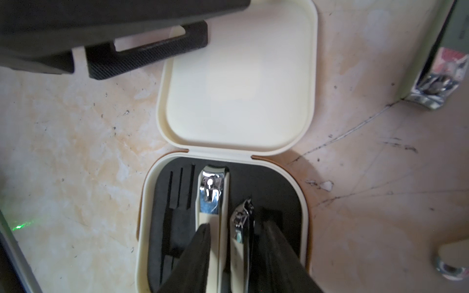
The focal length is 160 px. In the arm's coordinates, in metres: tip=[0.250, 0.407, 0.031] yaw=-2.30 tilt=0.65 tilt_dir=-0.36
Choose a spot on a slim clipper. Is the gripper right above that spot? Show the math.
Slim clipper: at (242, 218)
Where the gripper would land: (236, 235)
Gap right in the image: about 0.003 m
Gap up in the image: about 0.010 m
Image right, in the arm's axes = (cos(yaw), sin(yaw)) = (cos(-2.30), sin(-2.30)) = (-0.666, -0.746)
Image up, in the arm's axes = (-sin(yaw), cos(yaw)) = (0.746, -0.666)
Move = gap right * image right + gap up * image up = 0.003 * (-0.666, -0.746) + 0.010 * (0.746, -0.666) = (0.005, -0.009) m
Target = tip + move = (0.250, 0.407) + (0.005, -0.009) = (0.255, 0.398) m
Distance to move = sqrt(0.005^2 + (-0.009)^2) = 0.010 m
Lined up (within 0.02 m)? 0.010 < 0.02, so yes
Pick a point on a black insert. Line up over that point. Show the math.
Black insert: at (276, 182)
Where the gripper would land: (236, 235)
Gap right in the image: about 0.024 m
Gap up in the image: about 0.031 m
Image right, in the arm's axes = (cos(yaw), sin(yaw)) = (cos(-2.30), sin(-2.30)) = (-0.666, -0.746)
Image up, in the arm's axes = (-sin(yaw), cos(yaw)) = (0.746, -0.666)
Move = gap right * image right + gap up * image up = 0.024 * (-0.666, -0.746) + 0.031 * (0.746, -0.666) = (0.007, -0.039) m
Target = tip + move = (0.250, 0.407) + (0.007, -0.039) = (0.257, 0.368) m
Distance to move = sqrt(0.007^2 + (-0.039)^2) = 0.040 m
Lined up already (within 0.02 m)? 0.040 >= 0.02, so no
